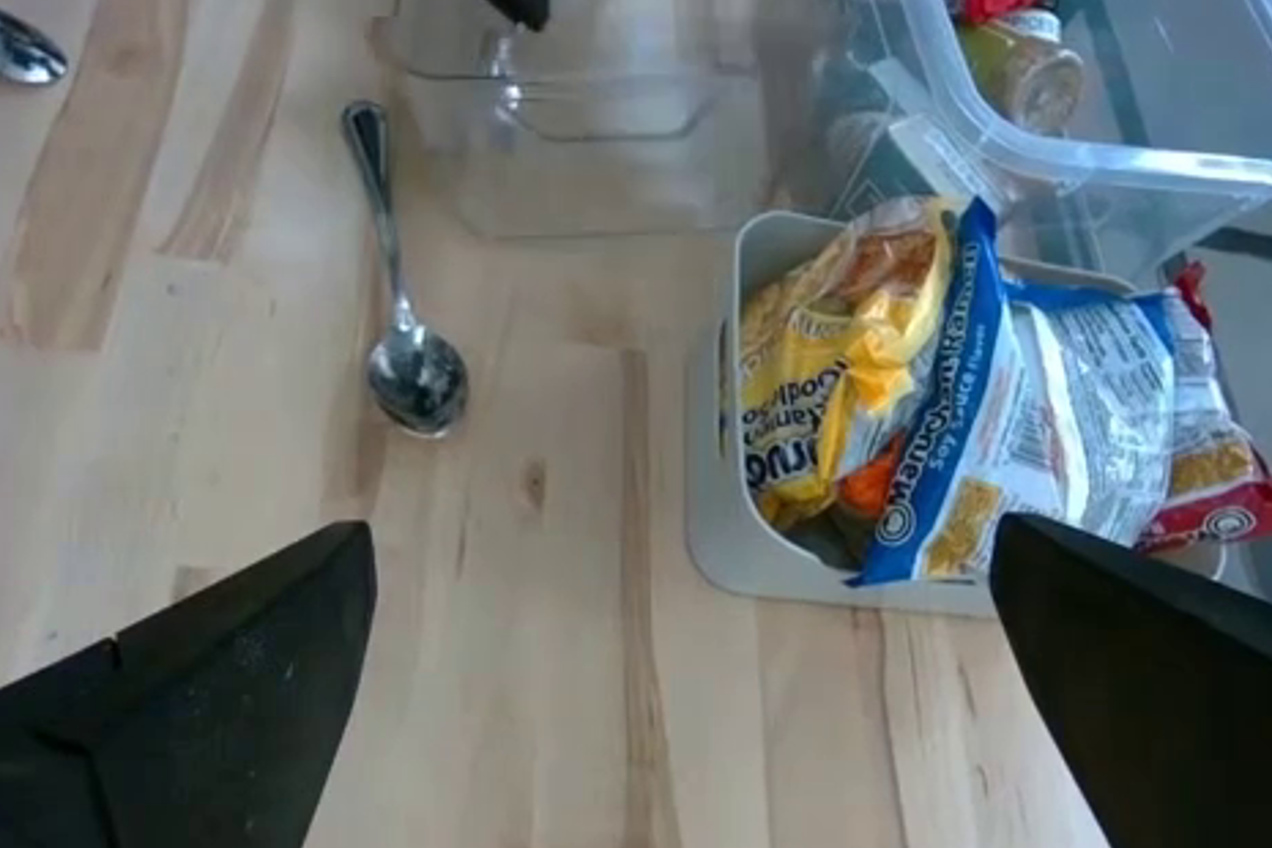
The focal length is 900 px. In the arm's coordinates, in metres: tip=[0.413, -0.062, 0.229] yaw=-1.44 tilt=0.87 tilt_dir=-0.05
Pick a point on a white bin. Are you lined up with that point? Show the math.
White bin: at (715, 521)
Going straight down, the gripper lands at: (511, 777)
Gap right in the picture: about 0.069 m
Gap up in the picture: about 0.088 m
Picture right, in the arm's axes = (cos(yaw), sin(yaw)) = (cos(-1.44), sin(-1.44)) = (0.130, -0.991)
Picture up, in the arm's axes = (-sin(yaw), cos(yaw)) = (0.991, 0.130)
Move = gap right * picture right + gap up * picture up = 0.069 * (0.130, -0.991) + 0.088 * (0.991, 0.130) = (0.096, -0.057) m
Target = tip + move = (0.413, -0.062) + (0.096, -0.057) = (0.509, -0.119) m
Distance to move = sqrt(0.096^2 + (-0.057)^2) = 0.112 m
Lined up (within 0.02 m)? 0.112 >= 0.02, so no
